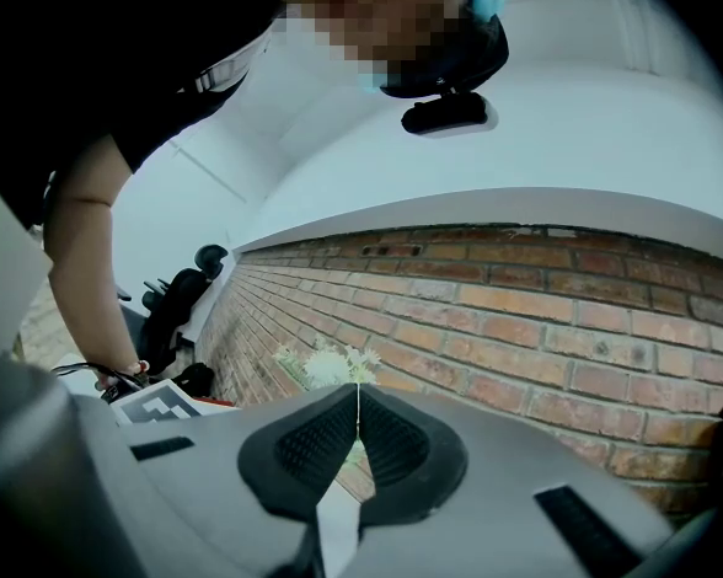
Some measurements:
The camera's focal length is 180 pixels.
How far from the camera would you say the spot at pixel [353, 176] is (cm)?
71.5 cm
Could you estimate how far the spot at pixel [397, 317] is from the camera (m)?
0.451 m
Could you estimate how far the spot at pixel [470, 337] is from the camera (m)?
0.331 m
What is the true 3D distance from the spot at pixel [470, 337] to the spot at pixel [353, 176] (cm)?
73.2 cm
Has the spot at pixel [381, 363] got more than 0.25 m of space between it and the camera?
yes
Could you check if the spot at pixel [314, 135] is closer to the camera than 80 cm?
no
